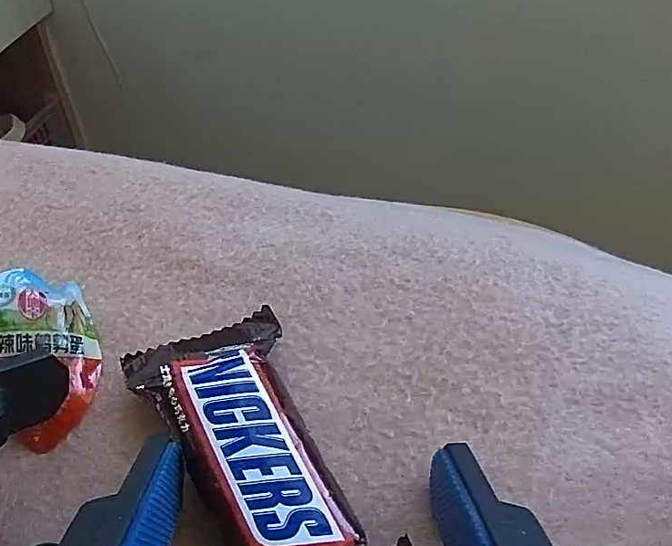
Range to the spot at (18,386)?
That's 11.1 cm.
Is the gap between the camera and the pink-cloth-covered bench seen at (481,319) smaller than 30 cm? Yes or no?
yes
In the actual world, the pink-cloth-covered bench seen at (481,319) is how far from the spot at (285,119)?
Best guess: 51.4 cm.
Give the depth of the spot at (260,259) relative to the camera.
It's 16.2 cm away.
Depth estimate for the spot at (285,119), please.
61.9 cm from the camera.
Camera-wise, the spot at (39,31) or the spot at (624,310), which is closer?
The spot at (624,310) sits closer.
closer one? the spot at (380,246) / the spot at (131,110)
The spot at (380,246) is the nearer one.
